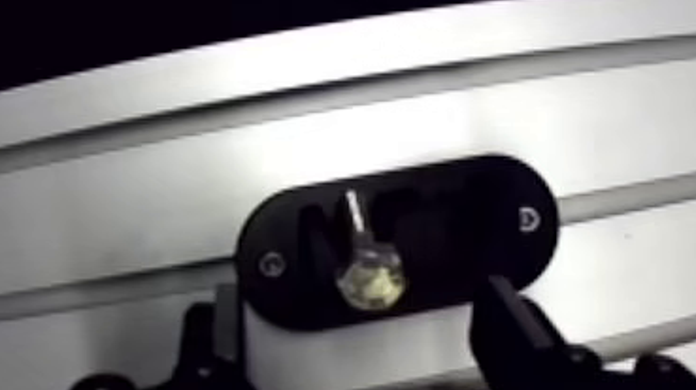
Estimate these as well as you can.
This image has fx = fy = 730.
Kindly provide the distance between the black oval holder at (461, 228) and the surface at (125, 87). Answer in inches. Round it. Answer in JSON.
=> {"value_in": 5}
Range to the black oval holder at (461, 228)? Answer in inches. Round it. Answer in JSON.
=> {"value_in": 9}
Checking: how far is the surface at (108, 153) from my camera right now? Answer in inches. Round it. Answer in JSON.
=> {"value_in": 9}
